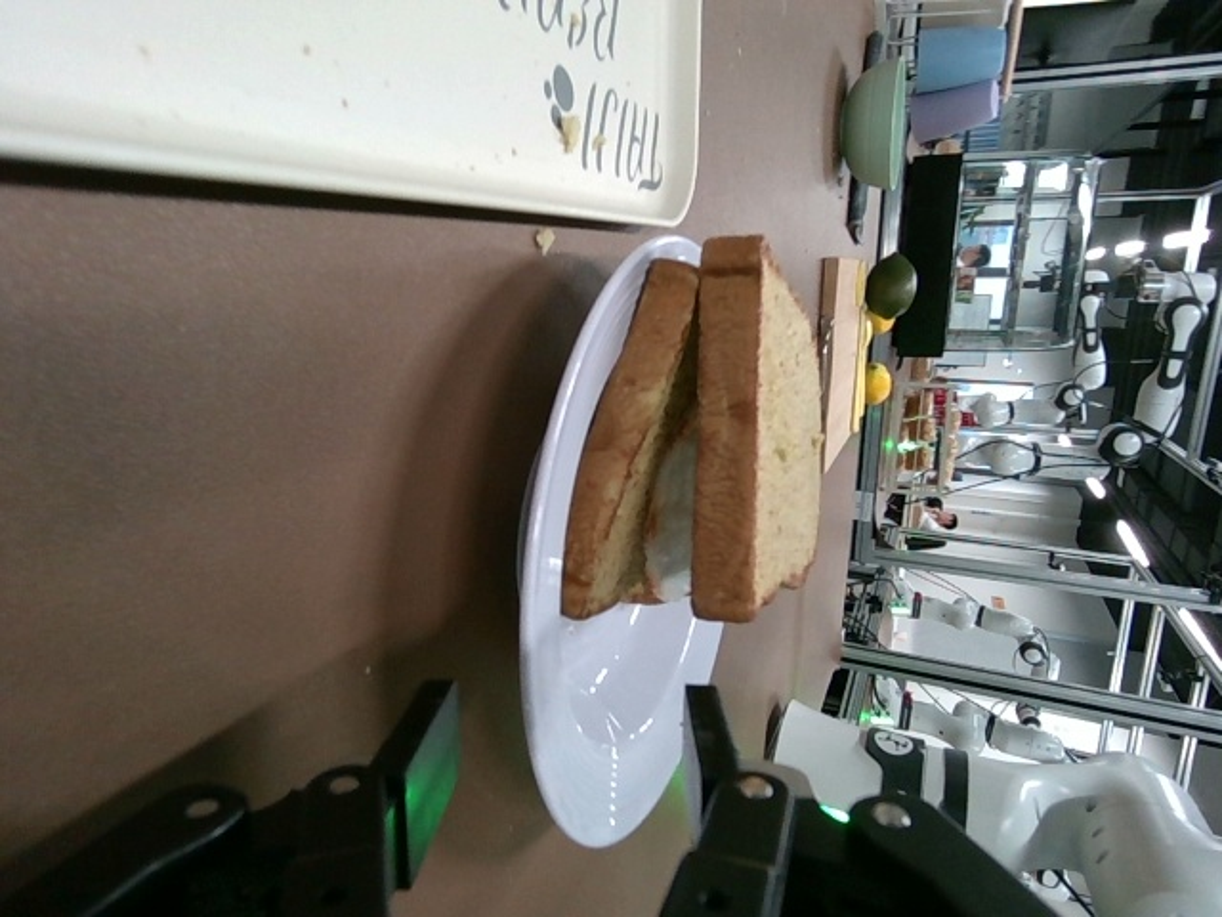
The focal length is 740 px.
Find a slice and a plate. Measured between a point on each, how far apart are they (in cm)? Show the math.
Slice: at (757, 381), depth ≈ 22.0 cm
Plate: at (604, 679), depth ≈ 27.8 cm
Offset in the image plane ≈ 11.5 cm
Depth offset = 27.8 − 22.0 = 5.8 cm
Distance = √(offset in the image plane² + depth offset²) = √(11.5² + 5.8²) = 12.9 cm
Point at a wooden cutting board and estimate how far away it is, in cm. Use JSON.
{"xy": [842, 314], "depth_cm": 86.9}
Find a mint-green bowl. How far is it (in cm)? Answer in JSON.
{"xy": [871, 119], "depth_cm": 77.6}
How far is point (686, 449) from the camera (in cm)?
25.3
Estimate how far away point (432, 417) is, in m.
0.19
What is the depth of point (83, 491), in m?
0.12
